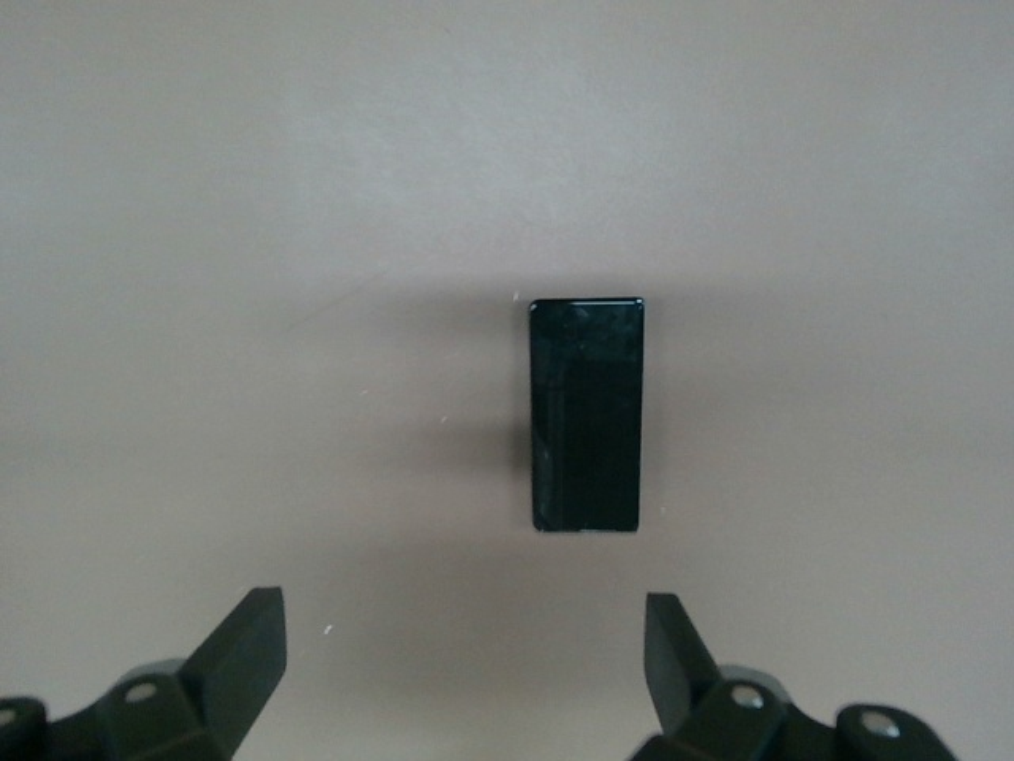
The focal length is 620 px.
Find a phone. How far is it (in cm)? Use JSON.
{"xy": [587, 414], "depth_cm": 38.5}
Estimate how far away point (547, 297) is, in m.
0.383
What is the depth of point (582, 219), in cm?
37.1
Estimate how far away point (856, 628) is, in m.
0.436
